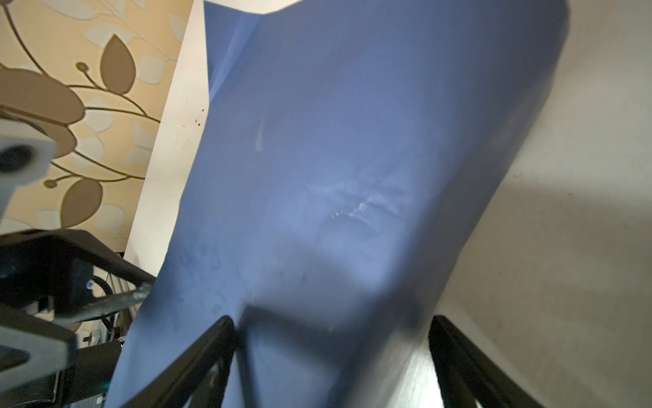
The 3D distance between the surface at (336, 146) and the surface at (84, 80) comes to 0.694 metres.
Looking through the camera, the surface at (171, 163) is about 0.429 metres away.
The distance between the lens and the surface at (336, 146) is 0.068 metres.
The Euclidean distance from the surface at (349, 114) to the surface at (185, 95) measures 0.504 metres.
